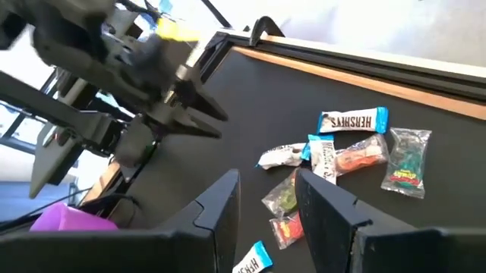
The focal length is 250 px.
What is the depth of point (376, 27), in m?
1.47
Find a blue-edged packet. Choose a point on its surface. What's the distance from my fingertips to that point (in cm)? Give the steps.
Where the fingertips would meet: at (271, 178), depth ≈ 10.9 cm
Blue-edged packet: at (368, 120), depth ≈ 30.4 cm
Forward = object depth - fingertip depth = 30.4 - 10.9 = 19.5 cm
Right of the fingertips ≈ 14.0 cm
Down from the fingertips ≈ -3.9 cm
Straight-line distance = sqrt(forward^2 + right^2 + down^2) = sqrt(19.5^2 + 14.0^2 + (-3.9)^2) = 24.3 cm
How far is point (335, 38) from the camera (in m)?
1.64
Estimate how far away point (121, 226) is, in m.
0.55
